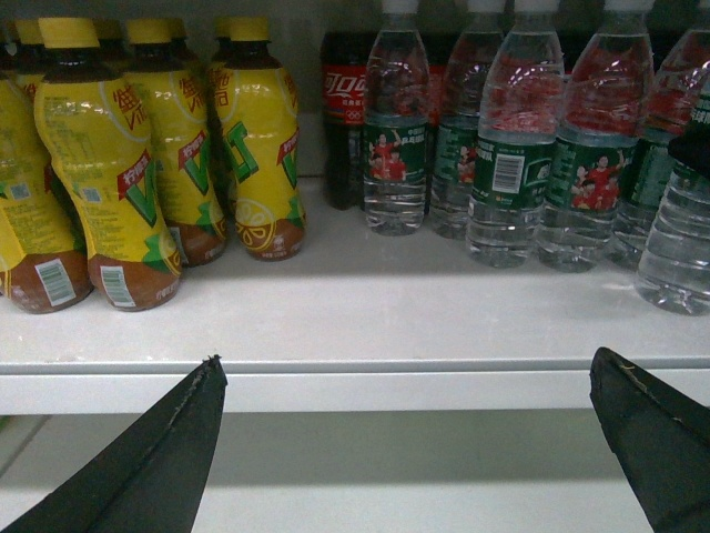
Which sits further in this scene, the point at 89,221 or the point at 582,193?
the point at 582,193

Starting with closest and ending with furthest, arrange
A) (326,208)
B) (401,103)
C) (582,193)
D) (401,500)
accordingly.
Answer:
(582,193), (401,103), (401,500), (326,208)

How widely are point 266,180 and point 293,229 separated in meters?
0.053

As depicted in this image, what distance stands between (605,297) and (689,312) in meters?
0.059

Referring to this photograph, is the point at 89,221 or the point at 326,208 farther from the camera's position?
the point at 326,208

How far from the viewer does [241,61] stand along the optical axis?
0.343 metres

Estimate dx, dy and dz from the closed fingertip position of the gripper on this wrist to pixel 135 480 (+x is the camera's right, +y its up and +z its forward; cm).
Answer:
(-4.3, -0.8, -3.4)

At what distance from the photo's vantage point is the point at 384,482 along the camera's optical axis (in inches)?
19.76

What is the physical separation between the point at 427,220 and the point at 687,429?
1.438 ft

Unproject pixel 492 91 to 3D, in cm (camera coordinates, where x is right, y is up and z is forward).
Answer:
(10.0, 14.7, 35.1)

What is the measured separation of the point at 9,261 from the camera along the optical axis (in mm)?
322

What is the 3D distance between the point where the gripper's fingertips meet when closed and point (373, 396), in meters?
0.215

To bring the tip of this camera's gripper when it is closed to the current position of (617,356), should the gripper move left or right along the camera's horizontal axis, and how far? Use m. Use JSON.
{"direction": "right", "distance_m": 0.045}

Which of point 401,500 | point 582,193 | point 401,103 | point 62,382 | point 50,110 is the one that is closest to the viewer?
point 50,110

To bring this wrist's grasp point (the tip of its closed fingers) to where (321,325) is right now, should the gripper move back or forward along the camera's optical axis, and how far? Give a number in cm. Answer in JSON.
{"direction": "forward", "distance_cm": 24.2}

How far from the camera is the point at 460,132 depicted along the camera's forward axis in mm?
410

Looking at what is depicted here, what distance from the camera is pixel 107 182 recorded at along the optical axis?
297 millimetres

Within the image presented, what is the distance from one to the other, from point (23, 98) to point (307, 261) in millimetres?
241

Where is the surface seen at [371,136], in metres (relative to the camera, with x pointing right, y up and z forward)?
(0.006, 0.136, 0.426)

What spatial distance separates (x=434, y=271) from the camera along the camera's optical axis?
410 millimetres

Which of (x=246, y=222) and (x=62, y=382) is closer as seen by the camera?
(x=62, y=382)

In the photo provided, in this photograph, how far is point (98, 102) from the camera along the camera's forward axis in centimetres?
27.6

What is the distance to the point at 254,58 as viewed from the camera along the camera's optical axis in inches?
13.59

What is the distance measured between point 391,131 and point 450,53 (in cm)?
8.8

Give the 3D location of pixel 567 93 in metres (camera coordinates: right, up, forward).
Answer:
(0.158, 0.144, 0.346)

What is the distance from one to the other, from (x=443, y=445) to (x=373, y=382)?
28.7 cm

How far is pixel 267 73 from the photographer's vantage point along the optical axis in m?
0.344
